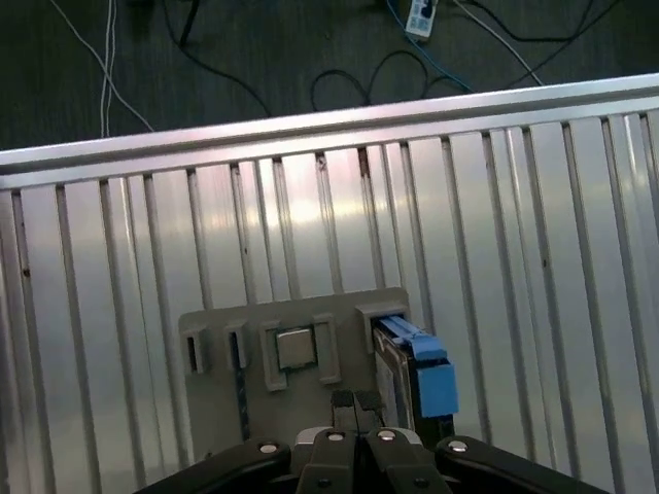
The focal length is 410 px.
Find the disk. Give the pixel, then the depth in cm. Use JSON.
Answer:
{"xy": [411, 355], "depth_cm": 22.7}

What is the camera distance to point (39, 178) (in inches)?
14.55

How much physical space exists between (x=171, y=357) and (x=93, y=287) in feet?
0.314

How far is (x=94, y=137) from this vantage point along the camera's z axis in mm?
1204

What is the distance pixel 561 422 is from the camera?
15.06 inches

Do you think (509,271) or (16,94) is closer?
(509,271)

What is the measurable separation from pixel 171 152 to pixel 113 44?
1.098 m

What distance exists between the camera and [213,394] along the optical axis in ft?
1.185

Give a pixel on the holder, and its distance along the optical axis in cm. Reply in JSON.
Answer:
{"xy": [211, 386], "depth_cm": 36.1}

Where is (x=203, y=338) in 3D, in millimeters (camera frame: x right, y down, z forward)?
(-106, 74, 350)

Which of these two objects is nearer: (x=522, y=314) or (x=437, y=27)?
(x=522, y=314)

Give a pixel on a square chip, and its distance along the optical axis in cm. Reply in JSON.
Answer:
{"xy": [296, 349], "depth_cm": 35.7}

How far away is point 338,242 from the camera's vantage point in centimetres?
38.0

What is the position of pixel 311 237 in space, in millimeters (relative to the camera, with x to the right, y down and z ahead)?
(-14, -13, 379)

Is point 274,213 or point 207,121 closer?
point 274,213

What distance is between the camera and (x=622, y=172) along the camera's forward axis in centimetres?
39.3

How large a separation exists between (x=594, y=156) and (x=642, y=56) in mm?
1276

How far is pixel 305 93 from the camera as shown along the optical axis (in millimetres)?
1222

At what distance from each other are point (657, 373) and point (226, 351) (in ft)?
1.339

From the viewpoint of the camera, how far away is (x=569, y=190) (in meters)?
0.391
